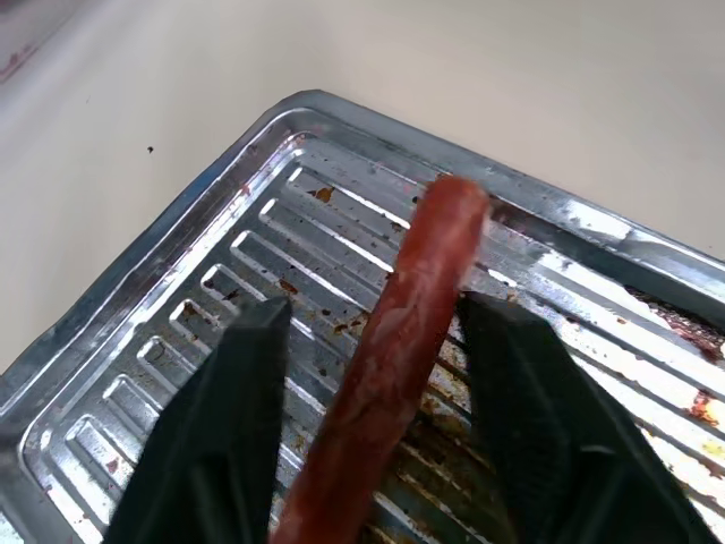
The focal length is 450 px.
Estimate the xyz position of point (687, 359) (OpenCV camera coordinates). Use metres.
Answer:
(0.068, 0.018, 0.091)

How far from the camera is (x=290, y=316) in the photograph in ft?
0.346

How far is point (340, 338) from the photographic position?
0.108 m

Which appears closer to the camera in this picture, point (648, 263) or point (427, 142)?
point (648, 263)

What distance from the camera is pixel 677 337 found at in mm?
93

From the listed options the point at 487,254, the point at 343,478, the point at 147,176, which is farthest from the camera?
the point at 147,176

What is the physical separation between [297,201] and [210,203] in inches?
1.02

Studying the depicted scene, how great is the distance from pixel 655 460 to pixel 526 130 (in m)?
0.090

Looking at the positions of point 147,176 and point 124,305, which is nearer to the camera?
point 124,305

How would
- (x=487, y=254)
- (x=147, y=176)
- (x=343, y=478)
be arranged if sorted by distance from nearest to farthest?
(x=343, y=478)
(x=487, y=254)
(x=147, y=176)

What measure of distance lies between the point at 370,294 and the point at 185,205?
0.201ft

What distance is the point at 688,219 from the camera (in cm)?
10.3

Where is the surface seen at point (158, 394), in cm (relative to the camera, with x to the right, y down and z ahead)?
(-5.1, 3.2, 11.4)

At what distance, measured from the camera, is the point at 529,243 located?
0.108 m

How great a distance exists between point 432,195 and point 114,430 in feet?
0.328

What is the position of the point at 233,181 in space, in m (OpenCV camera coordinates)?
(-0.036, -0.027, 0.134)

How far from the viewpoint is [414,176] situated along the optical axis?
0.397 feet

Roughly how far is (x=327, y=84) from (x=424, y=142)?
0.161 ft

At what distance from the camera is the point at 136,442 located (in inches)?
4.31

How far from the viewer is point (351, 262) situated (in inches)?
4.62

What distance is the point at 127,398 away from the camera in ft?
0.377
